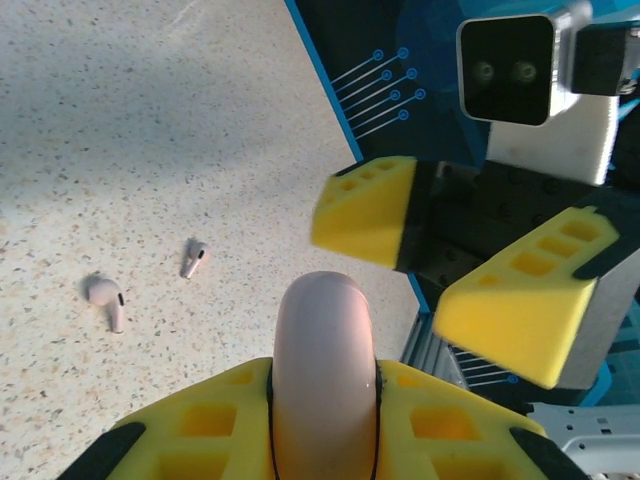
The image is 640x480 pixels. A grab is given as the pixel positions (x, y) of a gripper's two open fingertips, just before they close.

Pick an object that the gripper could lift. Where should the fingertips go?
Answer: [[69, 328], [137, 283]]

